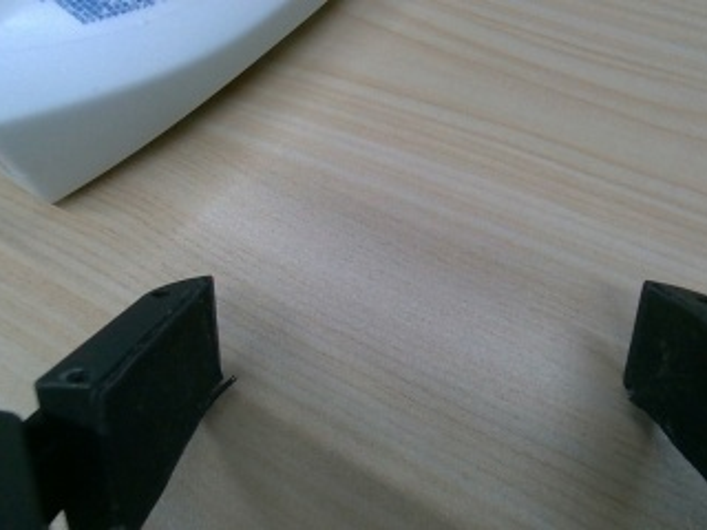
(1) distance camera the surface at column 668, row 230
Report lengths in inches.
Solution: 4.5 inches
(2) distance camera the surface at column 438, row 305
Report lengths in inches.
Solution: 4.2 inches
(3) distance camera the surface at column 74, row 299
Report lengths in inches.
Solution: 4.4 inches
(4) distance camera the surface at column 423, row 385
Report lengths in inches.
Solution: 3.9 inches
